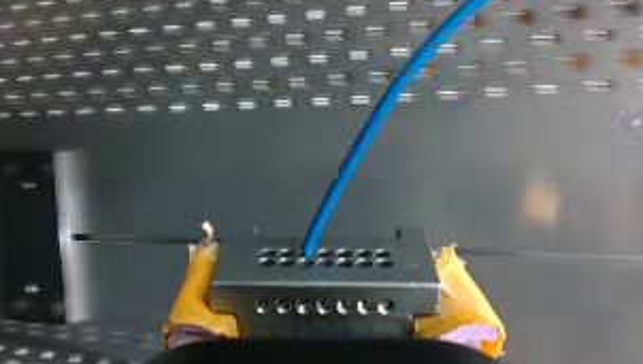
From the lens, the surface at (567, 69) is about 26.3 centimeters away.
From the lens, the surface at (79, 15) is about 34.8 centimeters away.
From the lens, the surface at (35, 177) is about 36.3 centimeters away.
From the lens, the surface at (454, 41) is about 27.9 centimeters away.
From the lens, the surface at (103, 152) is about 35.1 centimeters away.
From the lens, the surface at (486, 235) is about 28.1 centimeters away.
